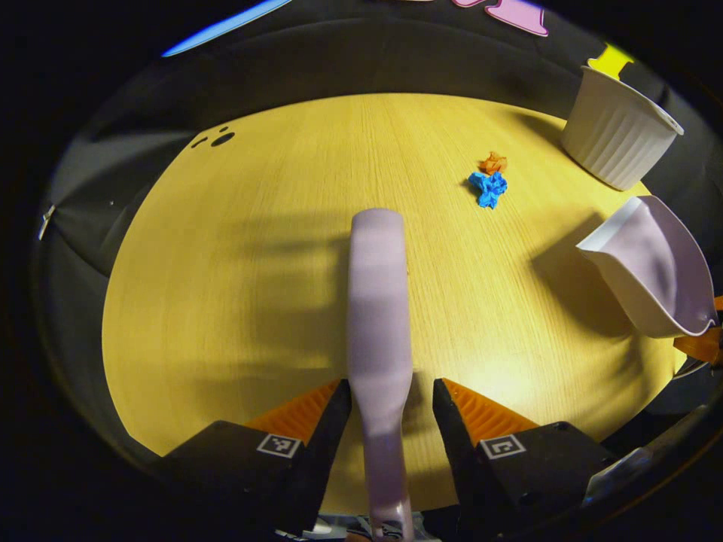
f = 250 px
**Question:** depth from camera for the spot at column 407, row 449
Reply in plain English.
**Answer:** The spot at column 407, row 449 appears at a camera distance of 11.9 centimetres.

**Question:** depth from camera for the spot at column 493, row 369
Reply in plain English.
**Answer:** The spot at column 493, row 369 appears at a camera distance of 13.9 centimetres.

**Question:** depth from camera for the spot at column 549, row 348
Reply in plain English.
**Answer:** The spot at column 549, row 348 appears at a camera distance of 13.8 centimetres.

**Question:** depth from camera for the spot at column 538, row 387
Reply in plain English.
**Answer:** The spot at column 538, row 387 appears at a camera distance of 12.5 centimetres.

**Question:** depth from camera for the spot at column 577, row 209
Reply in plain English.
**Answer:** The spot at column 577, row 209 appears at a camera distance of 19.7 centimetres.

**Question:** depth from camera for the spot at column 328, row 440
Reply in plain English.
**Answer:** The spot at column 328, row 440 appears at a camera distance of 8.3 centimetres.

